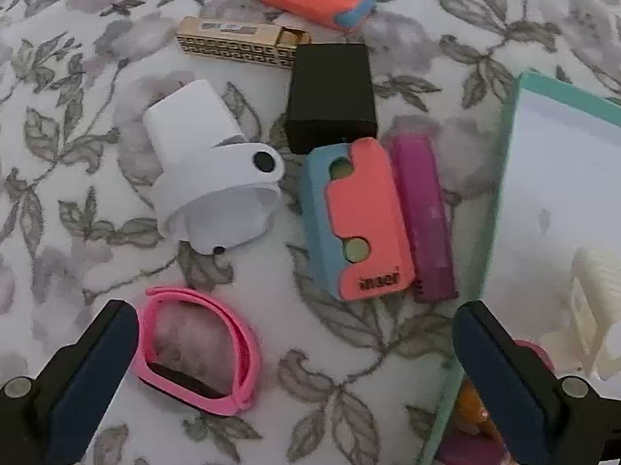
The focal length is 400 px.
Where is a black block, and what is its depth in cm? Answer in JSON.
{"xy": [332, 107], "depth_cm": 17.2}
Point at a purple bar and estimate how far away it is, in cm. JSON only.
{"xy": [411, 151], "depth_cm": 18.2}
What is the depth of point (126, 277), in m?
0.185
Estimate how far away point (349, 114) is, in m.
0.169
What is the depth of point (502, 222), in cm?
17.0
